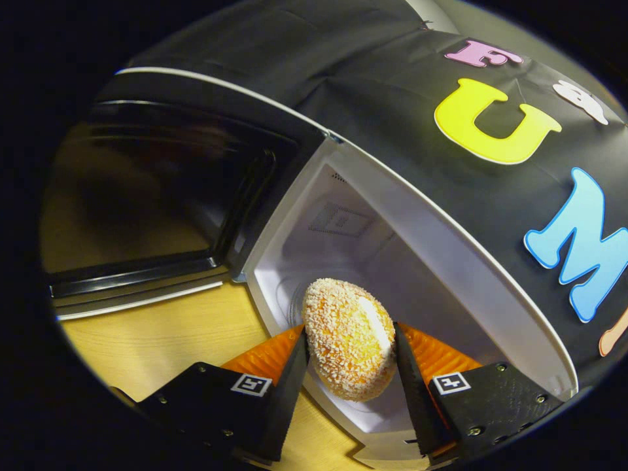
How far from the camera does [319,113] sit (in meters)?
0.668

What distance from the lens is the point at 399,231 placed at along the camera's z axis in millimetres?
126

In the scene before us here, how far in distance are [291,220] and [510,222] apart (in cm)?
44.5

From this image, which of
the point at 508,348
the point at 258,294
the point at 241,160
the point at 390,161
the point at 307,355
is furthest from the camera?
the point at 390,161

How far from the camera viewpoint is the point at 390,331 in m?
0.111

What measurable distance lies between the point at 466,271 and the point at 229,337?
248 mm

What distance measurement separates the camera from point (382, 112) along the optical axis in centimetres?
53.8

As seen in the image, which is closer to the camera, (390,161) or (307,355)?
(307,355)

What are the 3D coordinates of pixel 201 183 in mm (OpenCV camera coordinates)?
(-93, -47, 148)

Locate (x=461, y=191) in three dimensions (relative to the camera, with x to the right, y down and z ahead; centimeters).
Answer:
(33.6, -12.2, 38.8)

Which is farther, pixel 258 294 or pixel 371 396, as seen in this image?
pixel 258 294

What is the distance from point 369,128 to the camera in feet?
1.839

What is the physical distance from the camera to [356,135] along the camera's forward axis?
58.6cm

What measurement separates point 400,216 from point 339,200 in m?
0.140

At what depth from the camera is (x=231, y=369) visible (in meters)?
0.075

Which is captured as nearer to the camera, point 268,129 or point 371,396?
point 371,396

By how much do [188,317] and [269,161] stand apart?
0.210 meters

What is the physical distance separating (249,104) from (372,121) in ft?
1.932

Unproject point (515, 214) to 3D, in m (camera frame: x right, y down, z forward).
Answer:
(0.425, -0.058, 0.291)

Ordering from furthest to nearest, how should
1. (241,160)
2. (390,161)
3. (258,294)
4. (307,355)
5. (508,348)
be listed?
1. (390,161)
2. (258,294)
3. (241,160)
4. (307,355)
5. (508,348)

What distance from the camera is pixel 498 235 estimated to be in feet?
1.048

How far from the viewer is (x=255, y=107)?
0.114m

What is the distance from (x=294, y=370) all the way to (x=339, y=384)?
0.030m
